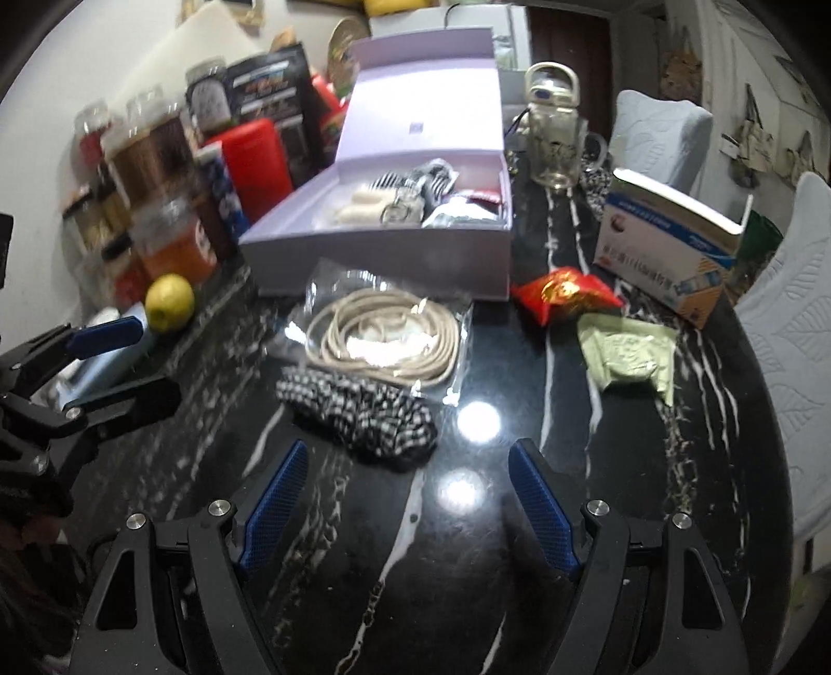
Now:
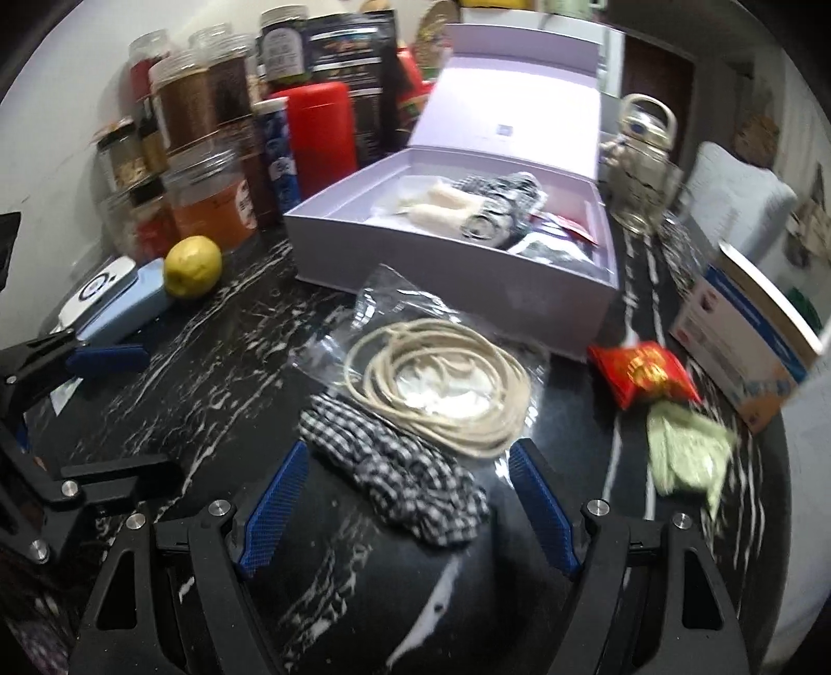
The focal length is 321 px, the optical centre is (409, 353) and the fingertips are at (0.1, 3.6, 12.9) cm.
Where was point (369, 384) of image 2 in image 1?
[324, 350]
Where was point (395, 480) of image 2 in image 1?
[350, 408]
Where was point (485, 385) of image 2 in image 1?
[417, 330]
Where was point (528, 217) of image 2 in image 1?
[440, 196]
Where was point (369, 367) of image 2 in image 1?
[323, 339]
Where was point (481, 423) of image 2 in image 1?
[419, 360]
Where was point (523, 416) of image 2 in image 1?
[455, 349]
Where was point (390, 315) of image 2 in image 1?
[331, 295]
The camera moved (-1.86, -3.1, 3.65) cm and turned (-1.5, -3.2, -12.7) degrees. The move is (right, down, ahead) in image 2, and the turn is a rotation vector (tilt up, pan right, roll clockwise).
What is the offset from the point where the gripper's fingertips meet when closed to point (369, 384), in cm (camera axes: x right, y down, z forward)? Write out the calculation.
In image 1: (324, 350)
Lens distortion: small
With the camera's turn undone = (324, 350) rotated by (1.5, 3.2, 12.7) degrees = (346, 325)
Parallax in y = 325 - 384 = -59 px
Pixels from centre = 325 - 353 = -28 px
Depth = (focal length * move down - pixels from centre * move ahead) / parallax = (321 * (-3.1) - (-28) * 3.65) / (-59) = (-995.1 - (-102.2)) / (-59) = -892.9 / (-59) = 15.1 cm
Right of the camera = (x - centre x) * depth / focal length = (369 - 409) * 15.1 / 321 = -1.9 cm
Down from the camera = (y - centre y) * depth / focal length = (384 - 353) * 15.1 / 321 = 1.5 cm
Offset = (right, down, depth) - fingertips = (-1.9, 1.5, 15.1) - (0.1, 3.6, 12.9) = (-2.0, -2.1, 2.2) cm
Between the fingers? no
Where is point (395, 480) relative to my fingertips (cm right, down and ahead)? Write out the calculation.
In image 1: (350, 408)
Lens distortion: small
With the camera's turn undone = (350, 408) rotated by (1.5, 3.2, 12.7) degrees = (359, 387)
Parallax in y = 387 - 480 = -93 px
Pixels from centre = 387 - 353 = 34 px
Depth = (focal length * move down - pixels from centre * move ahead) / parallax = (321 * (-3.1) - 34 * 3.65) / (-93) = (-995.1 - 124.1) / (-93) = -1119.2 / (-93) = 12.0 cm
Right of the camera: about -0.5 cm
Down from the camera: about 5.0 cm
Offset = (right, down, depth) - fingertips = (-0.5, 5.0, 12.0) - (0.1, 3.6, 12.9) = (-0.6, 1.4, -0.9) cm
Between the fingers? maybe
